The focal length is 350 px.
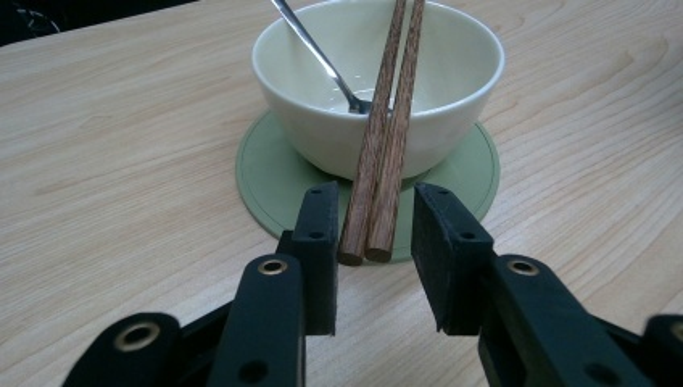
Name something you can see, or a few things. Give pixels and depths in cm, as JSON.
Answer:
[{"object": "cream bowl", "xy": [435, 89], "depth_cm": 21.4}, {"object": "green coaster", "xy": [266, 173], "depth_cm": 20.7}, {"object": "metal spoon", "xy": [318, 55], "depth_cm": 19.7}]

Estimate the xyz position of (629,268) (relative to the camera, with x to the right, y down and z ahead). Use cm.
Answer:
(13.7, 3.6, 16.5)

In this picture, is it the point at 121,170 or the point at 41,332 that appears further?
the point at 121,170

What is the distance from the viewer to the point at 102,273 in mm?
171

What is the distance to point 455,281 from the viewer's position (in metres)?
0.074

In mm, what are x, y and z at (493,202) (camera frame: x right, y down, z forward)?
(84, 5, 194)

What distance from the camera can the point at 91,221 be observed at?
0.192 m

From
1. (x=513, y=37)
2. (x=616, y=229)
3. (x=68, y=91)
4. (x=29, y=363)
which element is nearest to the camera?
(x=29, y=363)

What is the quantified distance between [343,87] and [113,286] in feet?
0.512

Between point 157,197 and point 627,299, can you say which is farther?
point 157,197

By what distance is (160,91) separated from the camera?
0.275 meters

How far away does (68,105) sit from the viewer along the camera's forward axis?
10.42 inches

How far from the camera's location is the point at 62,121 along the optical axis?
0.826ft

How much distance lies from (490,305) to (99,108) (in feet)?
0.978

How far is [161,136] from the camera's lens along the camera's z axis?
23.9 cm

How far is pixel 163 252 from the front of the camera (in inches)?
7.01

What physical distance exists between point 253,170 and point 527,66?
23.6cm

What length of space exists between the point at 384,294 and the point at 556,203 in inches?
4.39
